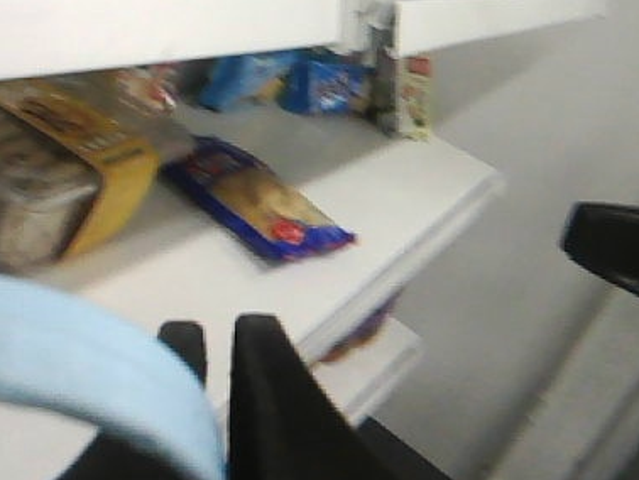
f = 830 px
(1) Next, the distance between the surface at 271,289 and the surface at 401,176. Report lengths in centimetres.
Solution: 41.0 cm
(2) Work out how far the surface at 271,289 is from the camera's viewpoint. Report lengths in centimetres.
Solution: 72.0 cm
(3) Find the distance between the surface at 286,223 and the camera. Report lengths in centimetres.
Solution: 77.2 cm
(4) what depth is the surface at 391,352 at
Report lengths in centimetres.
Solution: 131.2 cm
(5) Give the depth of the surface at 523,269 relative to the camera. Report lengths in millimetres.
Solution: 1474 mm
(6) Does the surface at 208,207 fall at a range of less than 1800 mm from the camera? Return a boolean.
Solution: true
